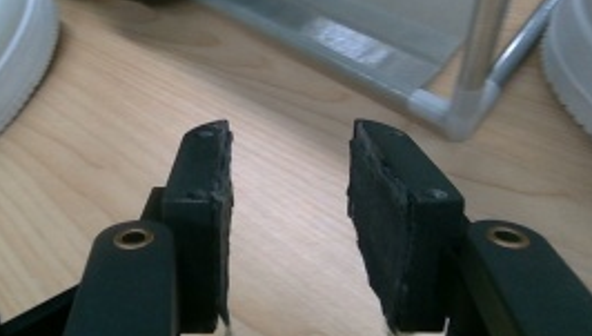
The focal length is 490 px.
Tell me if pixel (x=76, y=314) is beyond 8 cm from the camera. no
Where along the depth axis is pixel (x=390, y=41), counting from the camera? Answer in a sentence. The camera sees pixel (x=390, y=41) at a depth of 23.9 cm.
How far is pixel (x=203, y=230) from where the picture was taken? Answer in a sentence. The camera sees pixel (x=203, y=230) at a depth of 7.5 cm.
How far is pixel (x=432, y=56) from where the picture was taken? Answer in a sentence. Along the camera's viewing axis, pixel (x=432, y=56) is 23.0 cm out.
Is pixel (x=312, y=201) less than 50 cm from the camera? yes
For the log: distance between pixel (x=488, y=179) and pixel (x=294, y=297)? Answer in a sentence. The actual distance between pixel (x=488, y=179) and pixel (x=294, y=297) is close to 9.1 cm.
